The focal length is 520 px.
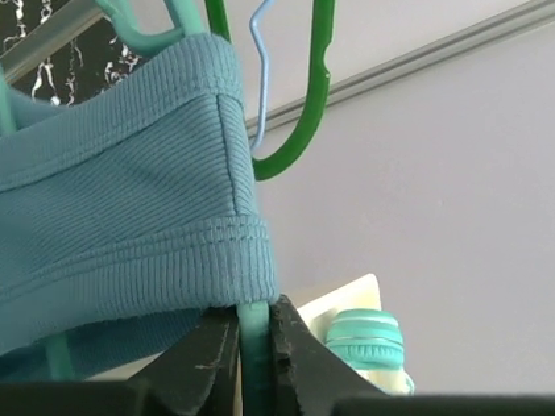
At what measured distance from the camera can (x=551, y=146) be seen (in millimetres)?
750

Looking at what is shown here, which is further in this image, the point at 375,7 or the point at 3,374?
the point at 375,7

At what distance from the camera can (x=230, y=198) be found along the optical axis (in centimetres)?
12.8

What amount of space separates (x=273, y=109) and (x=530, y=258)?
53.4 centimetres

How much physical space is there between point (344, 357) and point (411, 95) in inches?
21.70

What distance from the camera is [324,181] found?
0.94m

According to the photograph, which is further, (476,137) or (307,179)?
(307,179)

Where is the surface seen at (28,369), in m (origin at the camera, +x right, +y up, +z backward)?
(-0.081, -0.053, -0.161)

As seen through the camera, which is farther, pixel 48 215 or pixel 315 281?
pixel 315 281

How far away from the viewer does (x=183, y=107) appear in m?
0.14

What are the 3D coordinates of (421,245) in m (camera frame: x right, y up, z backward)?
(0.225, -0.060, -0.811)

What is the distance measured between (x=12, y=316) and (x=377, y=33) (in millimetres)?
794

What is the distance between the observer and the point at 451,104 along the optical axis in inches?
33.42

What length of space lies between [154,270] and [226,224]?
0.02 meters

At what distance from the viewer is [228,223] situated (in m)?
0.13

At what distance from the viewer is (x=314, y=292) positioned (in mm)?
517

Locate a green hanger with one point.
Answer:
(317,40)

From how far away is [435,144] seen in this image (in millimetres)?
845
